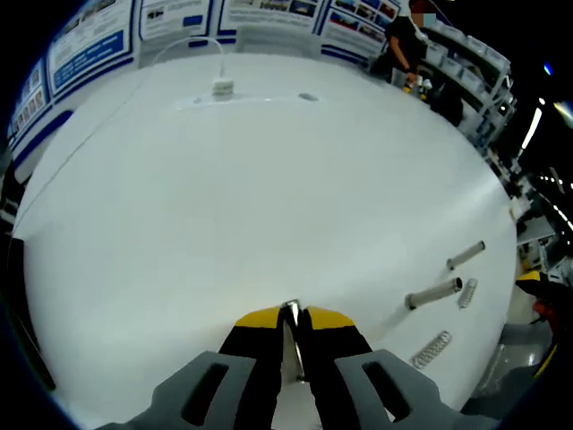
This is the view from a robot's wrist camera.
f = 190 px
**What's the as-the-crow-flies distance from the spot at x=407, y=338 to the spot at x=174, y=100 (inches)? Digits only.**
18.7

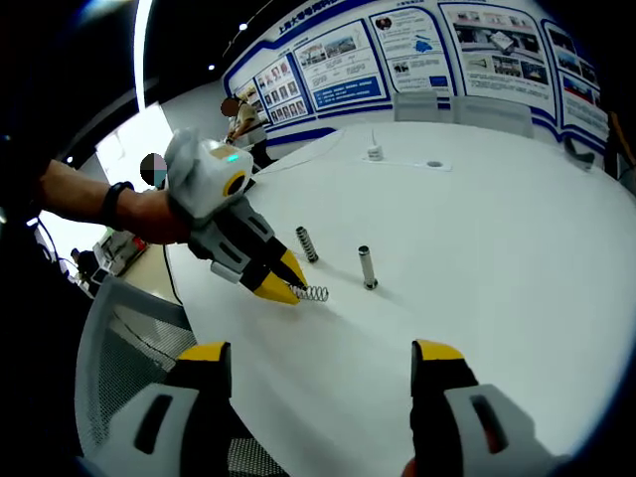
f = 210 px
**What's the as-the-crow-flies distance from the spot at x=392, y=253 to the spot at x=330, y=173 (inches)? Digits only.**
14.5

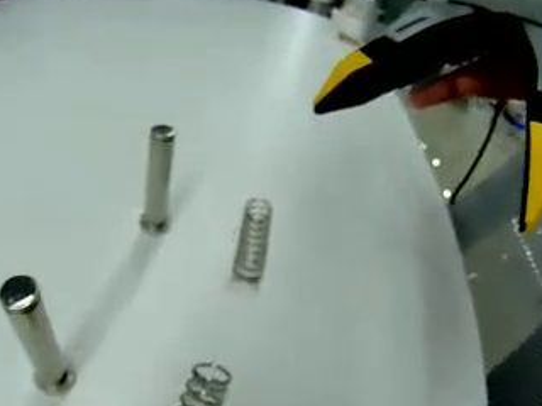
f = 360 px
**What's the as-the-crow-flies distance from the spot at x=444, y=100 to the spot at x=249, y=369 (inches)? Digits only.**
8.1

